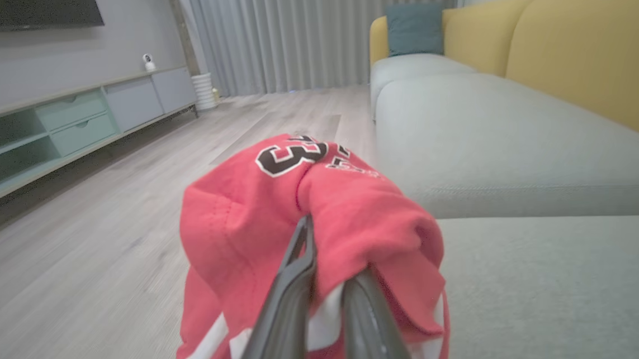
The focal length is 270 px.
* **closer: the wooden floor @ [105, 221] or the spot at pixel [339, 185]:** the spot at pixel [339, 185]
* **the wooden floor @ [105, 221] to the low cabinet @ [76, 121] straight line:** 868 mm
* **the teal pillow @ [415, 29] camera distance:** 2308 mm
* **depth order the garment @ [277, 209] vs the yellow backrest @ [591, 58] - farther:** the yellow backrest
* **depth to the low cabinet @ [76, 121]:** 1626 mm
* **farther one between the spot at pixel [325, 232] and the spot at pixel [392, 44]:** the spot at pixel [392, 44]
